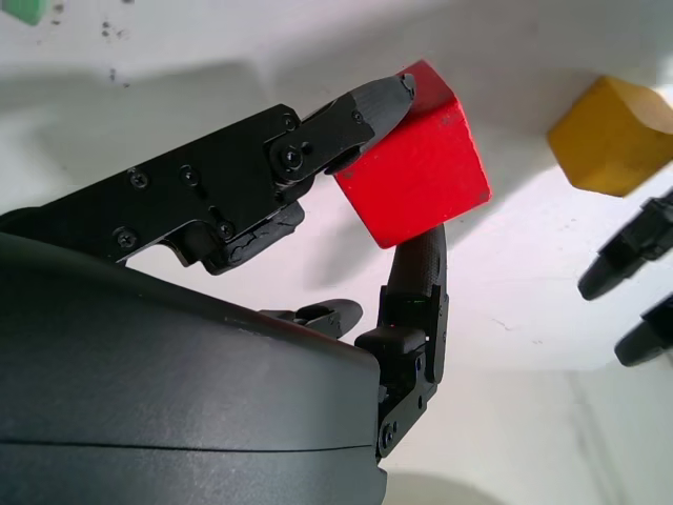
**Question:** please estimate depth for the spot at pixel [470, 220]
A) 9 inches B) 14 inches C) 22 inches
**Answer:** B

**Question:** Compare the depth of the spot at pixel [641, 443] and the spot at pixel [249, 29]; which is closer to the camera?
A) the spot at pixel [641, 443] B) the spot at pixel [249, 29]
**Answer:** B

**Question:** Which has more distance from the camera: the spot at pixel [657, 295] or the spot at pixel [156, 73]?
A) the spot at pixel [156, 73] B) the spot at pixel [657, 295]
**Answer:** B

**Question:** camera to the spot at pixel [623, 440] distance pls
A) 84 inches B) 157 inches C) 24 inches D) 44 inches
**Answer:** D

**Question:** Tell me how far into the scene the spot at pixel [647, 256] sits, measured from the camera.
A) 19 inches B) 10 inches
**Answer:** B

